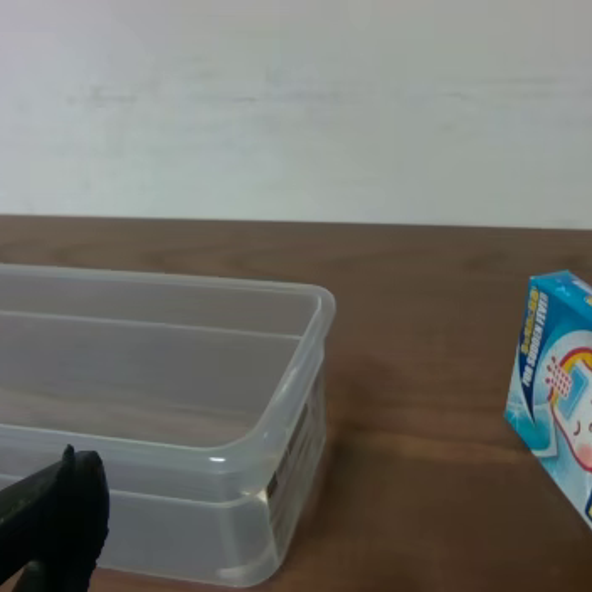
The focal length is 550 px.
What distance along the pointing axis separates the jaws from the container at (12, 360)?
Something like 0.241 meters.
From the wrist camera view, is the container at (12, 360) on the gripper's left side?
Yep
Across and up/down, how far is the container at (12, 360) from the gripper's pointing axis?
Move 0.246 meters left and 0.117 meters down.
